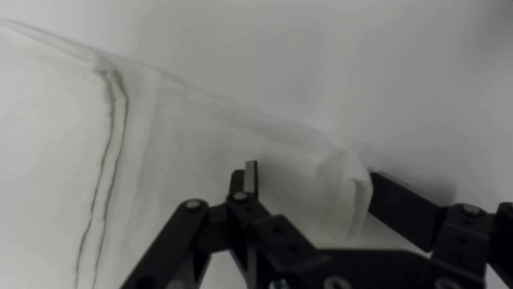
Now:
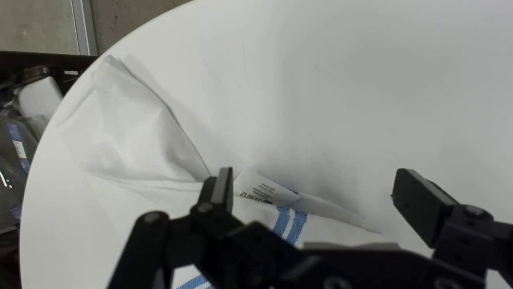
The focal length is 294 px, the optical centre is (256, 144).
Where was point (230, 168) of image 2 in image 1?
on the gripper
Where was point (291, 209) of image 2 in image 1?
moved
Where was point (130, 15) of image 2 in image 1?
out of view
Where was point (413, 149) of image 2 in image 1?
[230, 86]
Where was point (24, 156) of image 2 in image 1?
out of view
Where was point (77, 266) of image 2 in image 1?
out of view
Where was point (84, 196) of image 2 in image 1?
out of view
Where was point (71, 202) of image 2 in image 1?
out of view
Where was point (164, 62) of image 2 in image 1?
out of view
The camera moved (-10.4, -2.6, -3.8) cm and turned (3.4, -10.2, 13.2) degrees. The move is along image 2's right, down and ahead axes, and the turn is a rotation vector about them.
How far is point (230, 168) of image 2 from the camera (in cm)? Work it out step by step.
Same point in image 1: it moves with the camera, so can't triangulate
Depth by eye ≈ 15.4 cm
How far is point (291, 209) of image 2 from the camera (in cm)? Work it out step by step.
Same point in image 1: it moved, so can't triangulate
Depth by eye ≈ 24.6 cm
